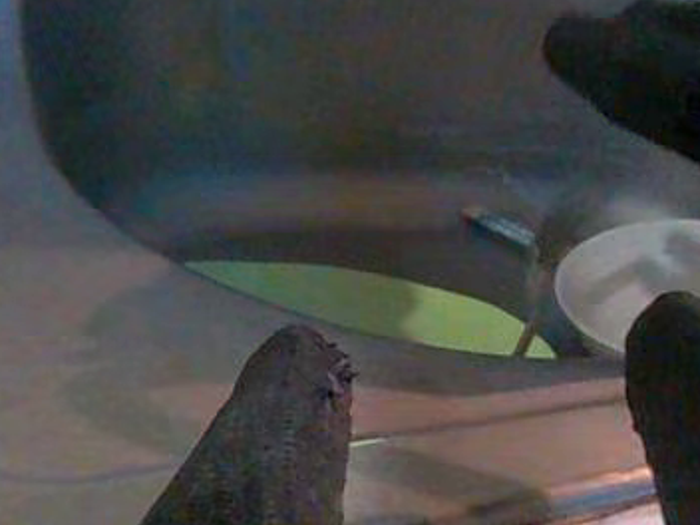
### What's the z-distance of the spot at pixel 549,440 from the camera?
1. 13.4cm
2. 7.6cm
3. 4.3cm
1.

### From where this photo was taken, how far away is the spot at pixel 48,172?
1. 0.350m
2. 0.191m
2.

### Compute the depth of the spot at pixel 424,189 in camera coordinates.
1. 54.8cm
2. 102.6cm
1.

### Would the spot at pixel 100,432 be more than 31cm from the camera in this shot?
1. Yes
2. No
2.

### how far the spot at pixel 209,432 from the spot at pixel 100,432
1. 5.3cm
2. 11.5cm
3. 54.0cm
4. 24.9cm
1.

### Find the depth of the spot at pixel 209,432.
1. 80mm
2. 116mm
1.

